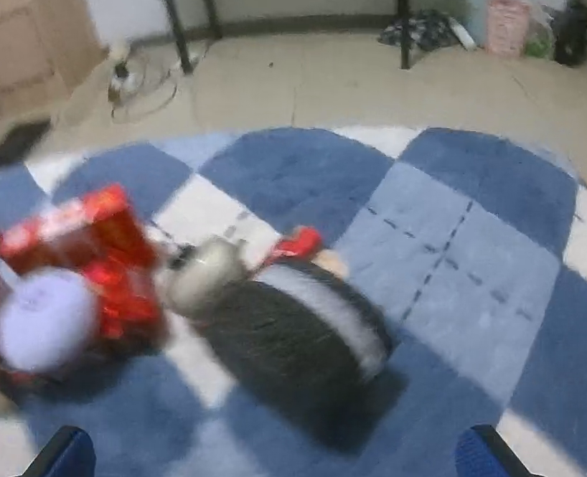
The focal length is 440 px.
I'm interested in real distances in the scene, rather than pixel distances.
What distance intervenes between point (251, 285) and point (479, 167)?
0.205 m

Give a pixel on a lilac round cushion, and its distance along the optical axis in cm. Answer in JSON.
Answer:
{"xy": [44, 317], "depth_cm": 20.1}

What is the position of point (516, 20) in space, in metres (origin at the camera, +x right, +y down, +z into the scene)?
(0.845, -0.856, 1.408)

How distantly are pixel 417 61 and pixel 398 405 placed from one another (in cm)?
154.3

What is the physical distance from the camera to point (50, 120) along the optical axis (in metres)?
1.457

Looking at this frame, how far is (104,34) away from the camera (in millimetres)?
1827

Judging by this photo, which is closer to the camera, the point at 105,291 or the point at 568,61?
the point at 105,291

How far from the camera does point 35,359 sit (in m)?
0.195

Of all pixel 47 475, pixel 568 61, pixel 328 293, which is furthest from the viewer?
pixel 568 61

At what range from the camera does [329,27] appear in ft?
5.759

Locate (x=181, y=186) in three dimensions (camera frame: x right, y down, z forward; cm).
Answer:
(-8.1, -3.9, 32.0)

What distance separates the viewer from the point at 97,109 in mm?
1509

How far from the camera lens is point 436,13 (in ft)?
5.222

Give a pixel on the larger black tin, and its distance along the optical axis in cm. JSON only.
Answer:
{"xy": [298, 328], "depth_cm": 15.8}

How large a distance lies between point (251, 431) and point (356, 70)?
146.1 cm

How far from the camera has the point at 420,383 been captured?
200 millimetres

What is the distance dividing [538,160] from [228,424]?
0.946 ft

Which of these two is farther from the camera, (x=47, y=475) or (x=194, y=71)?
(x=194, y=71)

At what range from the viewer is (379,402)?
0.648 feet
